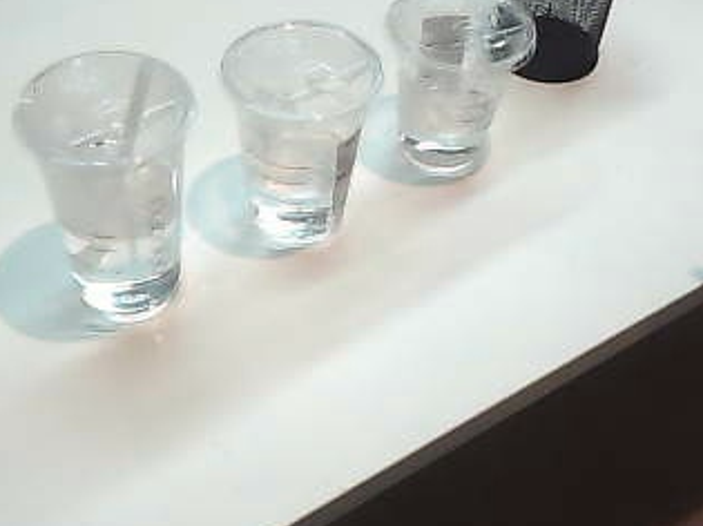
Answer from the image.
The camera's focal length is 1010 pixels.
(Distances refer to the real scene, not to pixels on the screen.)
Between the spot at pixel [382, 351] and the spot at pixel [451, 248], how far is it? 9.9 cm
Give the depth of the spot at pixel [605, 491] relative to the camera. 158.0 cm
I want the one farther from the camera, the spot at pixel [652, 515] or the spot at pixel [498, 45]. The spot at pixel [652, 515]
